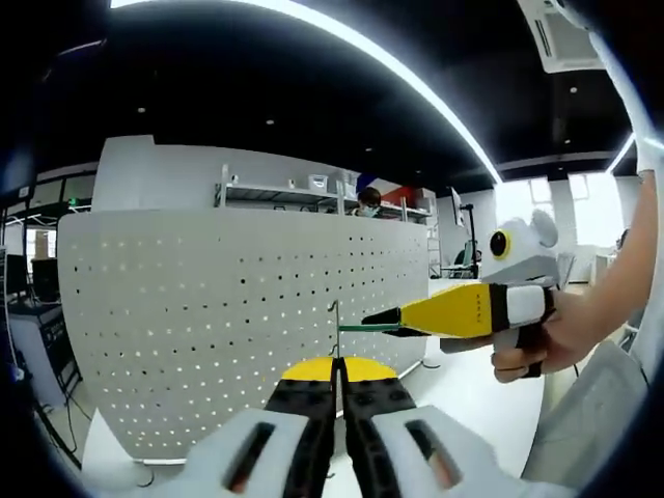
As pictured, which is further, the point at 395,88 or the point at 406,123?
the point at 406,123

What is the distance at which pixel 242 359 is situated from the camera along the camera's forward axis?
24.5 centimetres

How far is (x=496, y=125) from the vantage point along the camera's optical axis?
2343 millimetres

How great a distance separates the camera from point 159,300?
186 mm

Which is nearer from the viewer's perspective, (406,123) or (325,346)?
(325,346)

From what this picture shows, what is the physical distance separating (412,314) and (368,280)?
27.1 cm

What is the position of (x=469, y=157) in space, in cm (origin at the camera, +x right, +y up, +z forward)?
(264.6, 191.1, 343.7)

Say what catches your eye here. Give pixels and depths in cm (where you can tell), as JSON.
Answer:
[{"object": "hook assembly", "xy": [337, 338]}, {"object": "white tabletop", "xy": [467, 394], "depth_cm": 33.1}]

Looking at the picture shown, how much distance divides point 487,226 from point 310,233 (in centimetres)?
566.5

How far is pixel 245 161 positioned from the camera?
2.681 meters

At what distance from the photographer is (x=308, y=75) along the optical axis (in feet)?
5.506

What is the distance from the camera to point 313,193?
2625 mm

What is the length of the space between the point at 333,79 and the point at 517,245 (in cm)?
246.8

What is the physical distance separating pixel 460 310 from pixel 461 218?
2.258 metres

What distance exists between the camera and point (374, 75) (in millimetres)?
1730

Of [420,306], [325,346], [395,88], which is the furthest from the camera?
[395,88]

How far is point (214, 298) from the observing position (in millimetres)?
230

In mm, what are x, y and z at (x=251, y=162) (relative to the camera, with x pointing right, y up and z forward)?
(-1177, 1286, 2735)
